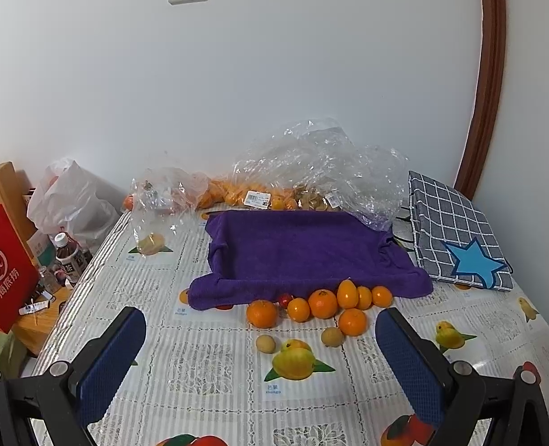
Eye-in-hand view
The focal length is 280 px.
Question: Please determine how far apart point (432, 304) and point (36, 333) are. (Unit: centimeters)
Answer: 89.2

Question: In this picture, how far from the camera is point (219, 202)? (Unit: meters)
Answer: 0.657

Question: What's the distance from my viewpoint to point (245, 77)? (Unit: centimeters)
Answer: 57.4

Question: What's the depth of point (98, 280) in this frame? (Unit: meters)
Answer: 0.401

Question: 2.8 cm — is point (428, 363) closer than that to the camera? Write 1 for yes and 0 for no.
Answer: 0

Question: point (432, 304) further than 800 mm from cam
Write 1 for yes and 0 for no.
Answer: 0

